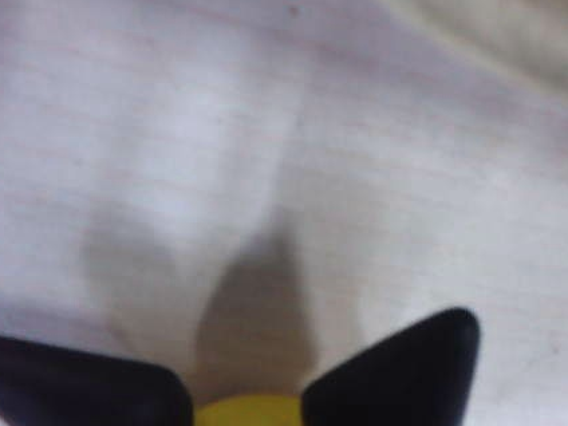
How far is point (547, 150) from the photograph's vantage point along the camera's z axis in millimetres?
91

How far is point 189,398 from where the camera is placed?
86 mm

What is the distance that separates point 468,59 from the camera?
86 mm

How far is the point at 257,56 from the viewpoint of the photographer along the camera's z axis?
0.08 m

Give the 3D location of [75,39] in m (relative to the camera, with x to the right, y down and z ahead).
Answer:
(-0.027, -0.023, 0.082)

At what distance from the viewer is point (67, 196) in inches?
3.50

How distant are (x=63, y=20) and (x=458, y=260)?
0.220ft

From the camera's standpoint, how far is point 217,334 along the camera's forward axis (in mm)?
98

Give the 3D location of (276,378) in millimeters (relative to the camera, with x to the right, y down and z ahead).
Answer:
(-1, 27, 102)

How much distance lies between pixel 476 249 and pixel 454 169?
0.047 ft

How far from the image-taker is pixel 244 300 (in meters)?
0.10

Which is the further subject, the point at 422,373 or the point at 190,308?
the point at 190,308

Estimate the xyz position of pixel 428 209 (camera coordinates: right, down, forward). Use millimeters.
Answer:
(22, -1, 94)

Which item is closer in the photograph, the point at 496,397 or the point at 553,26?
the point at 553,26

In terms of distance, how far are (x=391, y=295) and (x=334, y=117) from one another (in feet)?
0.10

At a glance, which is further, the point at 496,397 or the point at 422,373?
the point at 496,397

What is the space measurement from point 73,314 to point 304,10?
5.6cm

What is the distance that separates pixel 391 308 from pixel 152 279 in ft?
0.12

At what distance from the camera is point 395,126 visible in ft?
0.29

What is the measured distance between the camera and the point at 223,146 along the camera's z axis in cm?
8.8
